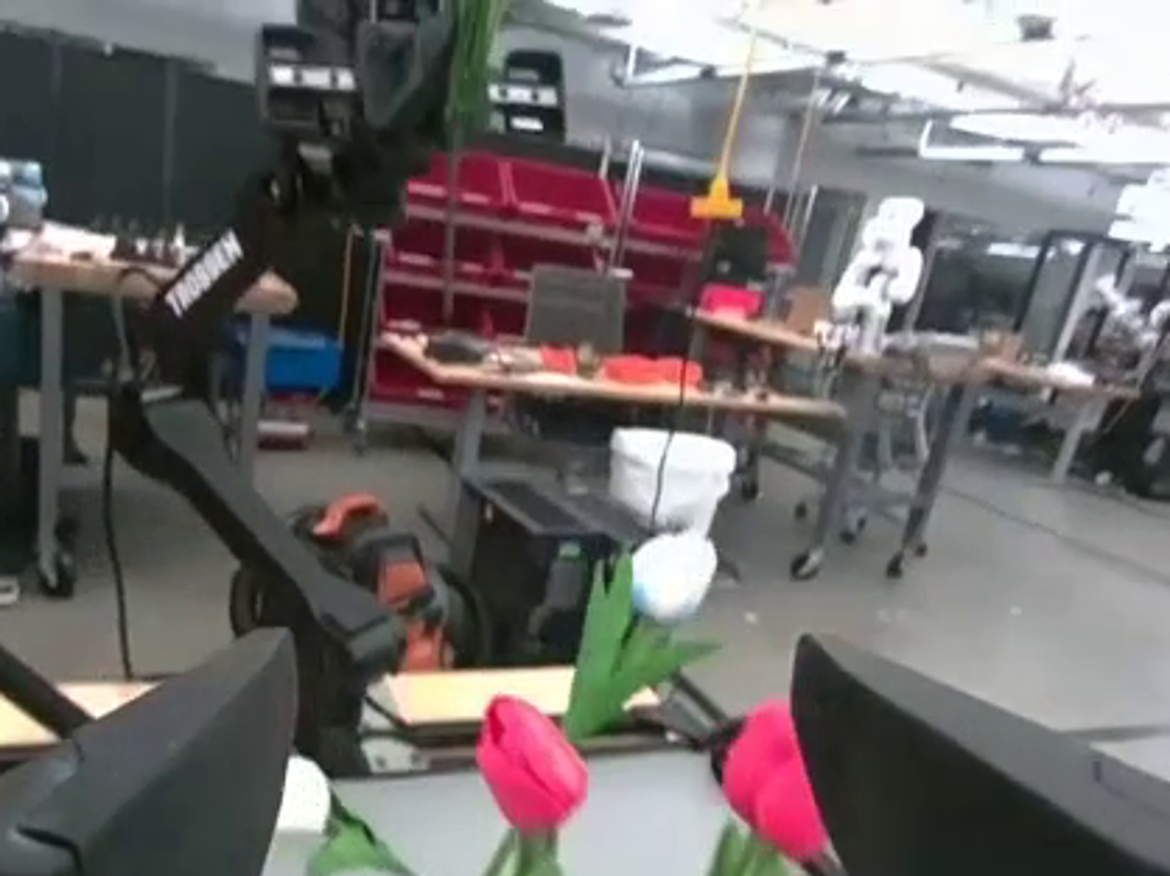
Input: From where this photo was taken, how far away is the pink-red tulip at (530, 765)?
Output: 11.8in.
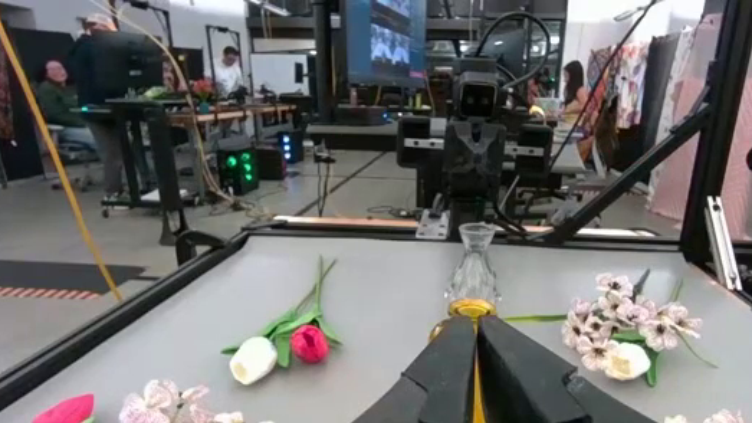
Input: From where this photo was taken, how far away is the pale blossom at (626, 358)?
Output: 15.8in.
